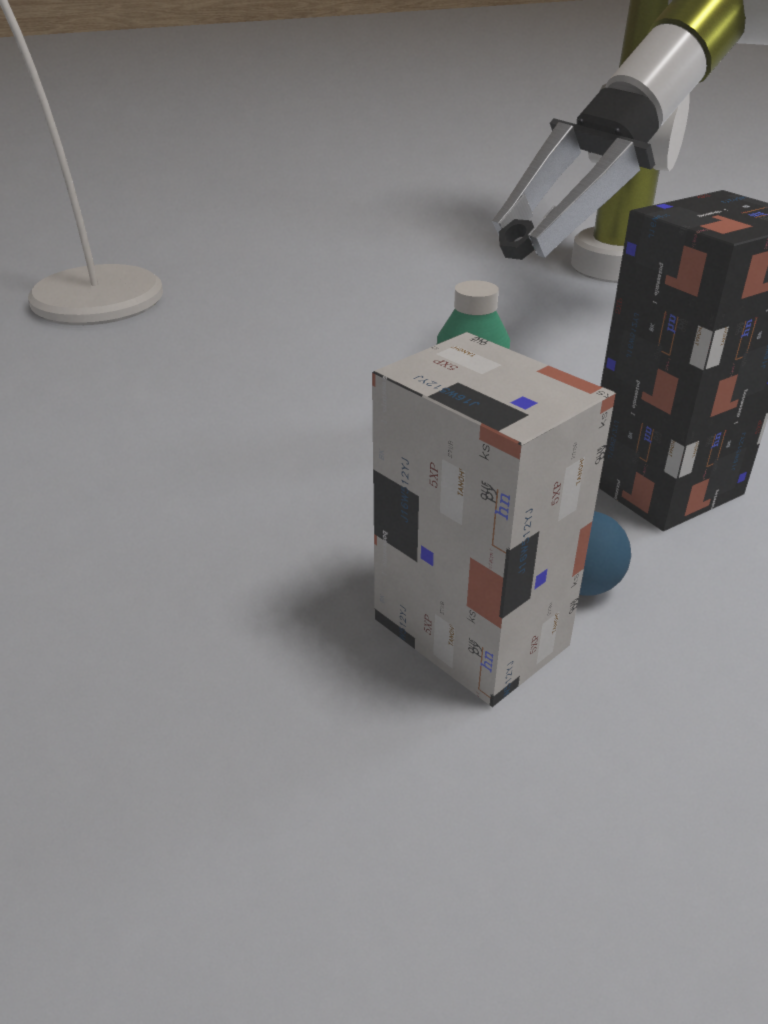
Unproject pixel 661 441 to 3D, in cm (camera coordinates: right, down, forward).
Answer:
(17.4, -4.4, 52.1)

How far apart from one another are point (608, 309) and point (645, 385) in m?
0.361

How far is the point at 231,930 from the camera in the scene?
33.3 cm

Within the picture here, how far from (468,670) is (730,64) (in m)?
2.320

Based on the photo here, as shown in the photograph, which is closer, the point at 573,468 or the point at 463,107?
the point at 573,468

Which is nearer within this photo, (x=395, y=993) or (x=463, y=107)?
(x=395, y=993)

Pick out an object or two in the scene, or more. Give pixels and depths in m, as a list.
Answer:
- nut [513,233]: 0.627 m

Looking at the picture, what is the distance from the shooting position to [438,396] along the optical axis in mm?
365

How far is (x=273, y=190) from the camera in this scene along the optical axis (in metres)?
1.211

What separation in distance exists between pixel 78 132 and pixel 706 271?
1.424 meters

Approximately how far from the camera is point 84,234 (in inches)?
32.53

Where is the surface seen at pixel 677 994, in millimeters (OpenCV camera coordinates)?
(111, 182, 313)

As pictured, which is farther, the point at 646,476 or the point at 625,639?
the point at 646,476

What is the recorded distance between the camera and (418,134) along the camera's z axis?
1.509 m

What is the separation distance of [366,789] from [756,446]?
0.352 m

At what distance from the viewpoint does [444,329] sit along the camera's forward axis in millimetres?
583

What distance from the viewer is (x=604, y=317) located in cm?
83.2

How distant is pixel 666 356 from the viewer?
1.626 ft
